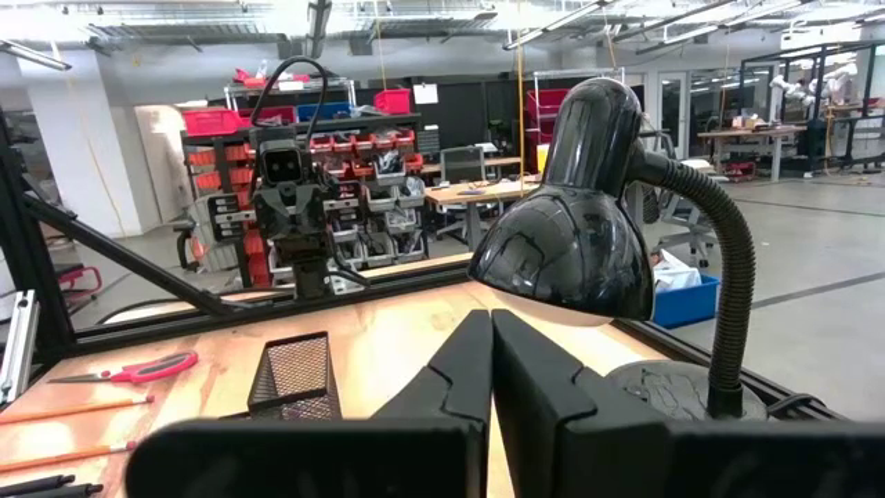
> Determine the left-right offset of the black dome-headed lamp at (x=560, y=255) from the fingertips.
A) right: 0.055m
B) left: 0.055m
A) right: 0.055m
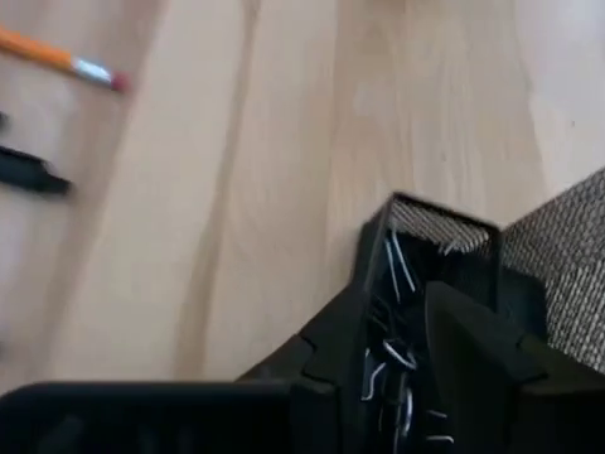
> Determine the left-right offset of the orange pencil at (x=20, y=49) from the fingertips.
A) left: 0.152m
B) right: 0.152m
A) left: 0.152m
